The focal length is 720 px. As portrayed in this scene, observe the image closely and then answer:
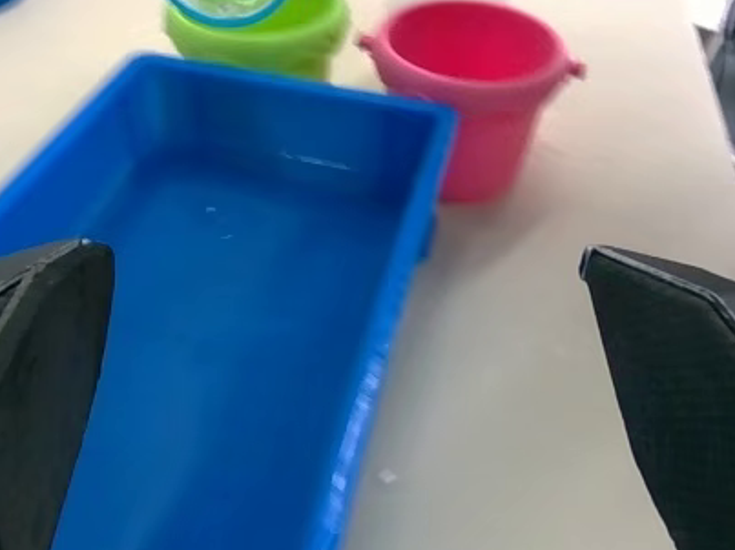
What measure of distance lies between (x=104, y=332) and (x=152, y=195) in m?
0.334

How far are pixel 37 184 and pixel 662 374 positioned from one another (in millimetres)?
325

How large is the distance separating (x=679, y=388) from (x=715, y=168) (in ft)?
1.581

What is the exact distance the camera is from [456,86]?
1.255 feet

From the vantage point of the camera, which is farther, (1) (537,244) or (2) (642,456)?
(1) (537,244)

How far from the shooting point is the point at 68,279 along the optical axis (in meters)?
0.079

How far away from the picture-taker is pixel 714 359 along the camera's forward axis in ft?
0.243

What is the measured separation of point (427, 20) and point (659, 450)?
0.405m

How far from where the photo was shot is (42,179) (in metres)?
0.341

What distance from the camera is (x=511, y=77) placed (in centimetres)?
46.8

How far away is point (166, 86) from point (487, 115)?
187mm

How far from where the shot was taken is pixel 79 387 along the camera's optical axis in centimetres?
8.5

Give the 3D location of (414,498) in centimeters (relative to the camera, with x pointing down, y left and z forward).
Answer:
(9.2, -1.9, 30.4)

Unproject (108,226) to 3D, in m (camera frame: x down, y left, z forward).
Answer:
(-0.027, 0.145, 0.392)

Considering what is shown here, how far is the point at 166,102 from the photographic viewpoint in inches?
16.41

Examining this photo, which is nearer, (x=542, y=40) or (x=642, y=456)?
(x=642, y=456)

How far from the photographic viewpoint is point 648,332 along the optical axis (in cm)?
8.7

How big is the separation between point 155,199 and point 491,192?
0.203m

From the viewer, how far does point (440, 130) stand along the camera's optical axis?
37.1cm

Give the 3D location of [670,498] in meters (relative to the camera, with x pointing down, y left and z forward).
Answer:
(0.025, -0.034, 0.083)
